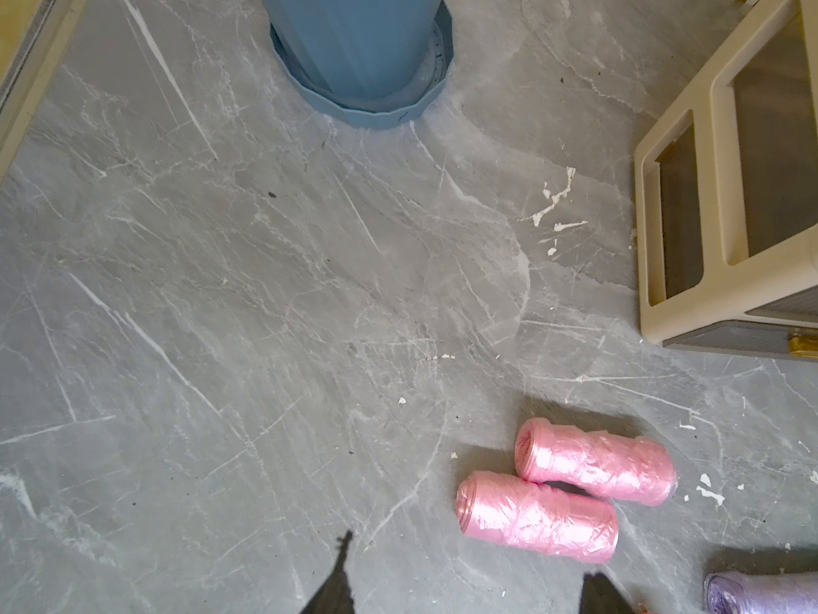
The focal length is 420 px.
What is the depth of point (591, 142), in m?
0.349
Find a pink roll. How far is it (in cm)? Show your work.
Pixel: (514, 513)
Opposite edges: (456, 499), (618, 533)
Span in the image = √((618 − 456)² + (533 − 499)²) = 166 px
Physical span ≈ 10.2 cm
Depth = focal length × physical span / span in the image = 420 × 10.2 / 166 = 25.8 cm
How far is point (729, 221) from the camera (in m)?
0.244
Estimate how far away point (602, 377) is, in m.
0.314
